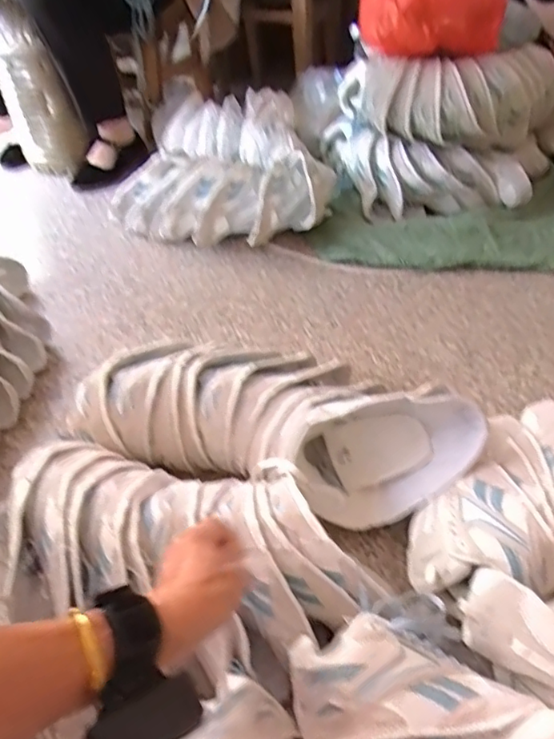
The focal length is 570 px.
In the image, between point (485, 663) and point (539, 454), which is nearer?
point (485, 663)

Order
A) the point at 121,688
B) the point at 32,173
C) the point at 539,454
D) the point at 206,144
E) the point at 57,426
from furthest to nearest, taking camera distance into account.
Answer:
the point at 32,173 > the point at 206,144 > the point at 57,426 > the point at 539,454 > the point at 121,688

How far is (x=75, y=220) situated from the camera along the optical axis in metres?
1.283

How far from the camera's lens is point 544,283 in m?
1.052

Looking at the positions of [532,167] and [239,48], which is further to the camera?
[239,48]

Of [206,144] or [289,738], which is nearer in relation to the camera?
[289,738]

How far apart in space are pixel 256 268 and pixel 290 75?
0.886 m

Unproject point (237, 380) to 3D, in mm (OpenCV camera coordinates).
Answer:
(-50, 14, 720)

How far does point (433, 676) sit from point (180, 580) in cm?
22.7

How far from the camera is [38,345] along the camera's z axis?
940 mm

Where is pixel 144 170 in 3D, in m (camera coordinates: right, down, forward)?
(-0.265, -0.399, 1.140)

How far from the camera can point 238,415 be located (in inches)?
27.79

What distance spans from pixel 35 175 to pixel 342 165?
31.57 inches

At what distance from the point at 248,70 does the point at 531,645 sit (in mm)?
1761

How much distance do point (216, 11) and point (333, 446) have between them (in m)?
1.383

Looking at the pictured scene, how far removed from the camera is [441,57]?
1041mm

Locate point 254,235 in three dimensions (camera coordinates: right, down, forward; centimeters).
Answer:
(-4.4, -25.9, 110.0)

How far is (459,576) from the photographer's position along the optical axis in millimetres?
562

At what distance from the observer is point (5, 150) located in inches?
58.79

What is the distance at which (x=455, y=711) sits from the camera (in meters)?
0.437

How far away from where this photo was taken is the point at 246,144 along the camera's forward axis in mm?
1263

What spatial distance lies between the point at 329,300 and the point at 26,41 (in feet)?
3.015

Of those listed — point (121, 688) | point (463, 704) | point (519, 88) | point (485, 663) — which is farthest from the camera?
point (519, 88)
